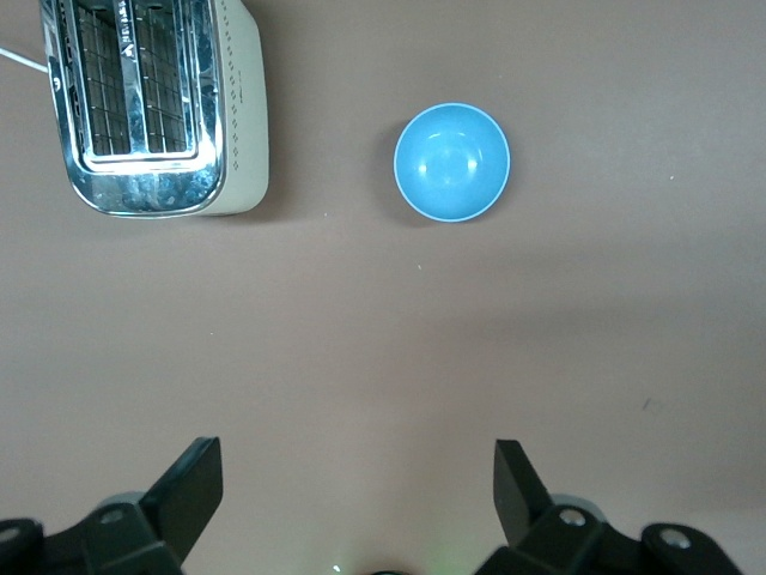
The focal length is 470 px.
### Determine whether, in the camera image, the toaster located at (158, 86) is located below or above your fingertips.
In the camera image, the toaster located at (158, 86) is above the fingertips.

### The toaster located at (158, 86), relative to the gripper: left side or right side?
Left, I think.

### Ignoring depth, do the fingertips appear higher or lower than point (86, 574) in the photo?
The fingertips are higher in the photo.

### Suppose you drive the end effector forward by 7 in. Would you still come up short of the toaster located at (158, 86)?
yes

